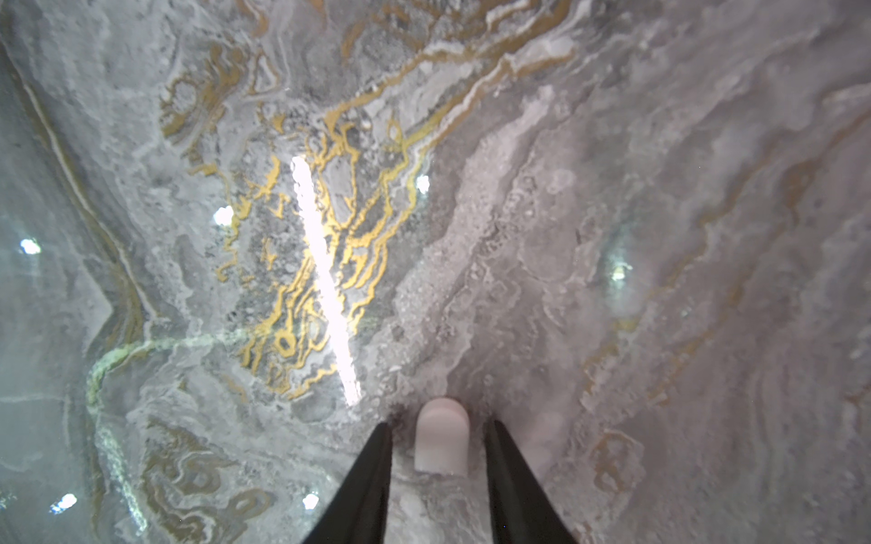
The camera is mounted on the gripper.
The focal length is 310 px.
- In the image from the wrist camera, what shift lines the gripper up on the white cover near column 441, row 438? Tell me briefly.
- Just 0.1 centimeters right and 0.5 centimeters up.
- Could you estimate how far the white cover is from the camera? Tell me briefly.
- Roughly 9.1 centimeters from the viewpoint.
